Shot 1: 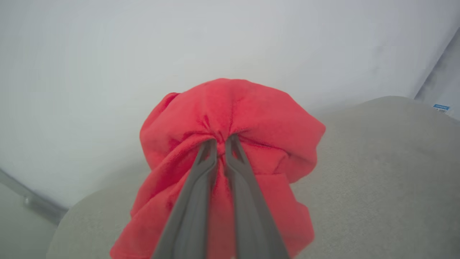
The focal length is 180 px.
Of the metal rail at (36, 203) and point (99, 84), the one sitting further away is the metal rail at (36, 203).
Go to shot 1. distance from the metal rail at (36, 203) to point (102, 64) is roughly 44.8 cm
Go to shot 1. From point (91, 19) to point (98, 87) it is 13.1 cm.
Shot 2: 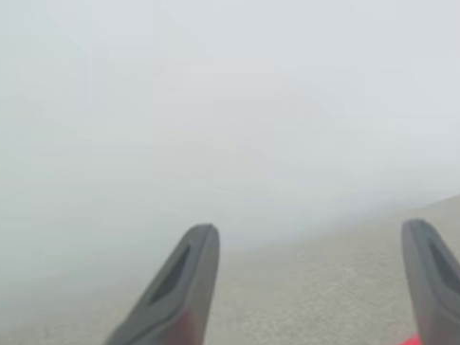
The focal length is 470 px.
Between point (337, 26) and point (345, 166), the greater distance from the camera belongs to point (345, 166).
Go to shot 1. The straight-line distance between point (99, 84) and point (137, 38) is 12.8 cm.
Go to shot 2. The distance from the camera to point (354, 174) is 66.3 cm.
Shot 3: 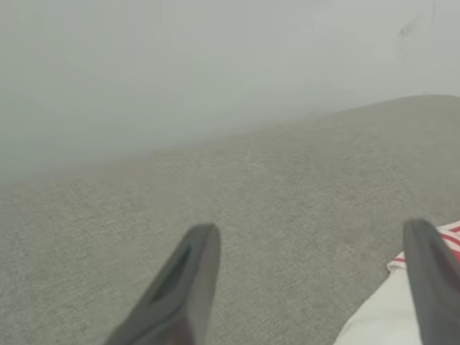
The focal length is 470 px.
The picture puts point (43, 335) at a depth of 25.6 cm.
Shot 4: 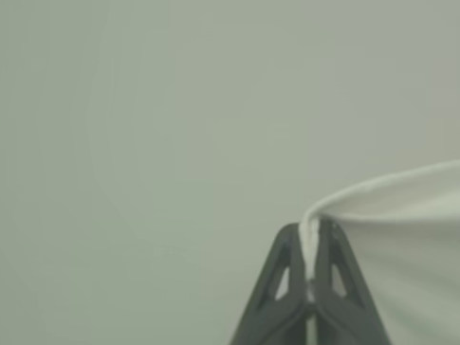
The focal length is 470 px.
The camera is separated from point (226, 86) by 38.7 cm.
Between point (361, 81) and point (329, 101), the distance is 3.4 cm.
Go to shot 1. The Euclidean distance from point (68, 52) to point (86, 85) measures 6.8 cm.
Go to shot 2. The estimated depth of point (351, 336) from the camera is 32.6 cm.
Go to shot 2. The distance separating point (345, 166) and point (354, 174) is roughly 2.3 cm.
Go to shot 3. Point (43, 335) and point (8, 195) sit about 13.9 cm from each other.
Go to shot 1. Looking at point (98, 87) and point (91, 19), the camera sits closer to point (91, 19).
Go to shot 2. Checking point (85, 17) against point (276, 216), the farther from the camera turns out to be point (276, 216).
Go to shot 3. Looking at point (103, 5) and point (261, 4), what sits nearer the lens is point (103, 5).
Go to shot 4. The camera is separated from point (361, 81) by 39.8 cm.
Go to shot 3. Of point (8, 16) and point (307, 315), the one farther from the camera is point (8, 16).
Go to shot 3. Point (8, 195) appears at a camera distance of 36.3 cm.
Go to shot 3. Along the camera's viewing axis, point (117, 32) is 52.5 cm out.
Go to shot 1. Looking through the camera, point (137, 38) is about 33.7 cm away.
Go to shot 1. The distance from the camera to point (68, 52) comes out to 31.7 cm.
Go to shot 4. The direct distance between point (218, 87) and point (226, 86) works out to 0.7 cm.
